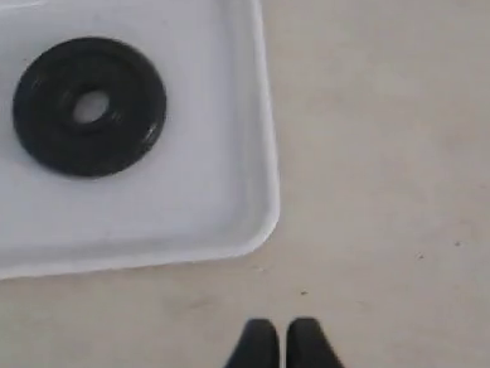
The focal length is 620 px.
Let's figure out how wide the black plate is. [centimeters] approximately 9.1 centimeters
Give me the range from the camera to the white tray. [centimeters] approximately 36.1 centimeters
